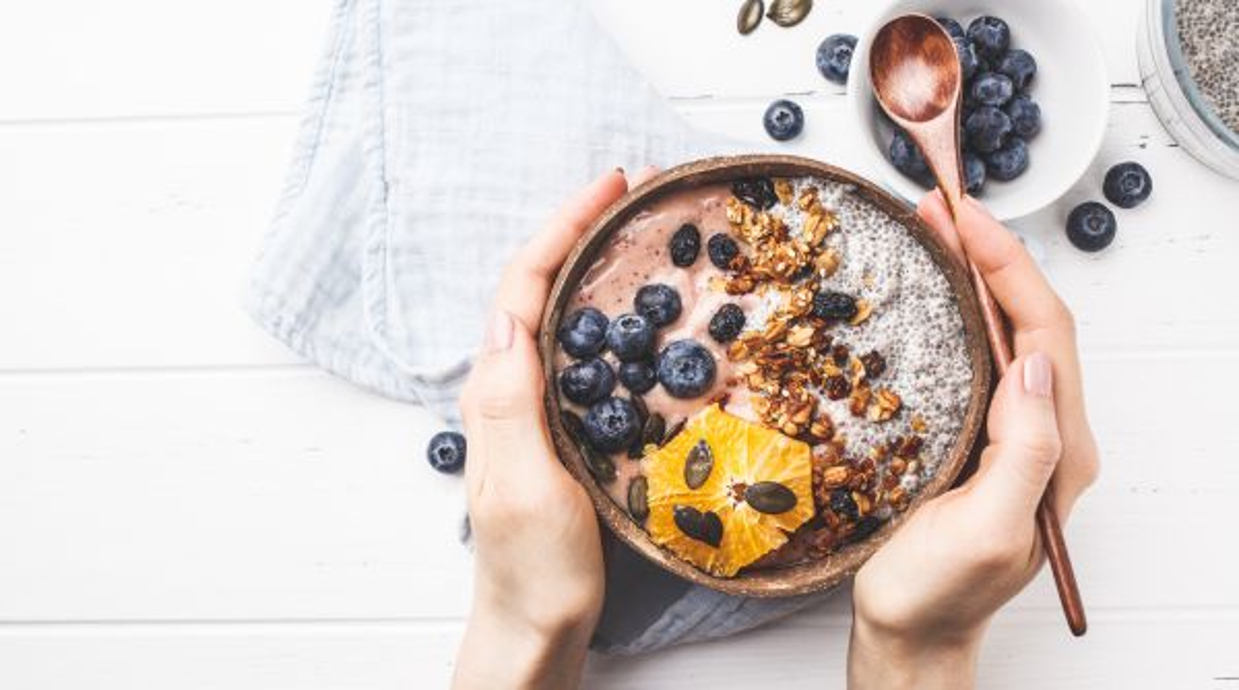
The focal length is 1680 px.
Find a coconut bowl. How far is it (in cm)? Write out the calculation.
Pixel: (734, 172)
Endpoints: (688, 164), (837, 581)
Size in pixels = √((837 − 688)² + (581 − 164)²) = 443 px
Real size ≈ 13.1 cm
Distance from the camera = focal length × real size ÷ size in pixels = 1680 × 13.1 ÷ 443 = 49.7 cm
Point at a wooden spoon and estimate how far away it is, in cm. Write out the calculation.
Pixel: (938, 139)
Endpoints: (901, 21), (1081, 629)
Size in pixels = √((1081 − 901)² + (629 − 21)²) = 634 px
Real size ≈ 20.5 cm
Distance from the camera = focal length × real size ÷ size in pixels = 1680 × 20.5 ÷ 634 = 54.3 cm
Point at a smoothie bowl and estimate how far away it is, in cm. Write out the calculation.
Pixel: (763, 370)
Endpoints: (539, 346), (986, 391)
Size in pixels = √((986 − 539)² + (391 − 346)²) = 449 px
Real size ≈ 13.2 cm
Distance from the camera = focal length × real size ÷ size in pixels = 1680 × 13.2 ÷ 449 = 49.4 cm
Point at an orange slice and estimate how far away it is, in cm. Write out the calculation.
Pixel: (727, 490)
Endpoints: (647, 523), (810, 461)
Size in pixels = √((810 − 647)² + (523 − 461)²) = 174 px
Real size ≈ 5.0 cm
Distance from the camera = focal length × real size ÷ size in pixels = 1680 × 5.0 ÷ 174 = 48.3 cm
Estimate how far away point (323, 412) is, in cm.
59.2
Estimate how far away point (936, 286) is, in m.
0.500
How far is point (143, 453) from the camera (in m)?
0.602
